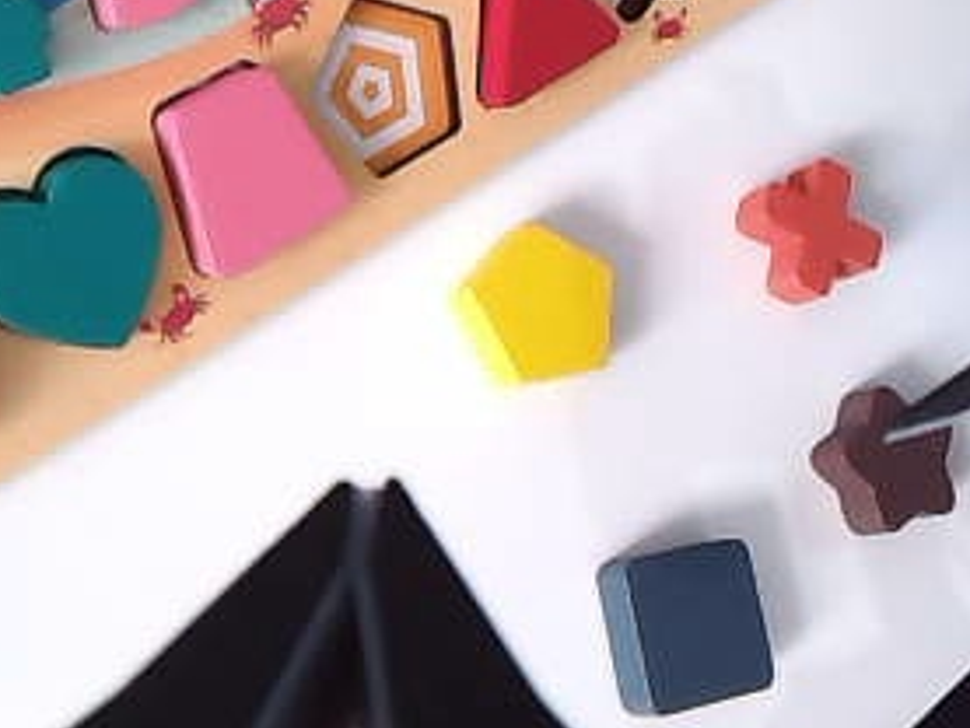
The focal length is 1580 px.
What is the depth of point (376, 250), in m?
0.328
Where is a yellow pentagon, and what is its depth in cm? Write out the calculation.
Position in the image: (534, 302)
Edges: (534, 225), (534, 379)
Size in pixels = 379 - 225 = 154 px
Real size ≈ 3.3 cm
Distance from the camera = focal length × real size / size in pixels = 1580 × 3.3 / 154 = 33.9 cm
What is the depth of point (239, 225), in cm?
29.8
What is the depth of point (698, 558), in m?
0.336
